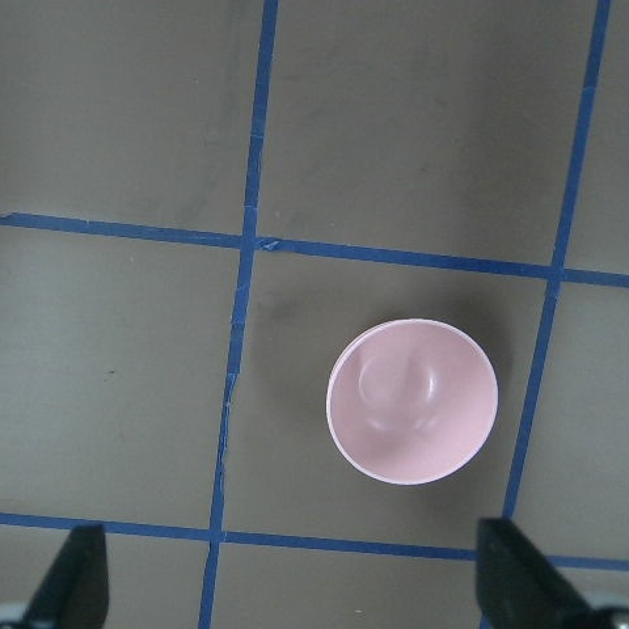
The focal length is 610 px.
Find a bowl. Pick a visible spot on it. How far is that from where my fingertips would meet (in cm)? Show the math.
Where the fingertips would meet: at (287, 535), depth ≈ 16.0 cm
Bowl: at (413, 392), depth ≈ 47.4 cm
Ahead = object depth − fingertip depth = 47.4 − 16.0 = 31.4 cm
Right of the fingertips ≈ 12.2 cm
Down from the fingertips ≈ 0.1 cm
Straight-line distance = √(ahead² + right² + down²) = √(31.4² + 12.2² + 0.1²) = 33.7 cm
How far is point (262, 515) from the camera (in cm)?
49.3
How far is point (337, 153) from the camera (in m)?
0.442
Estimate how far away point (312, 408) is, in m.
0.478
